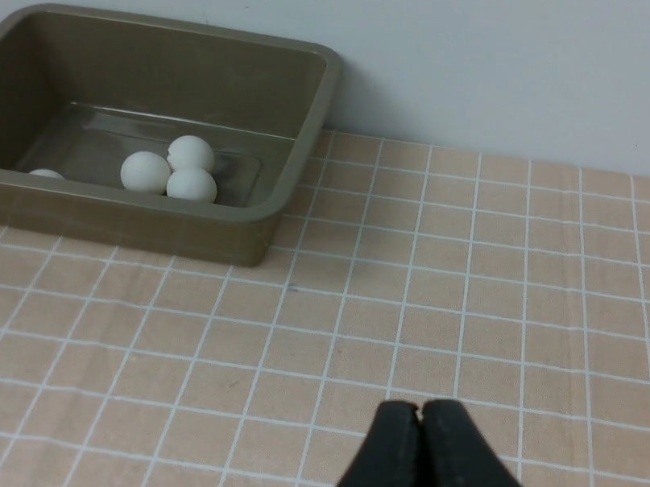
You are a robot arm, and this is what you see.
- Compute the depth of pixel 519,466 in camera coordinates. Report lengths in cm. Roughly is fine. Leave out the unit.
= 47
- Pixel 194,447 or pixel 613,113, which one's closer?
= pixel 194,447
- Let me know whether pixel 22,167 is farther from the camera than 37 centimeters. (yes/no)
= yes
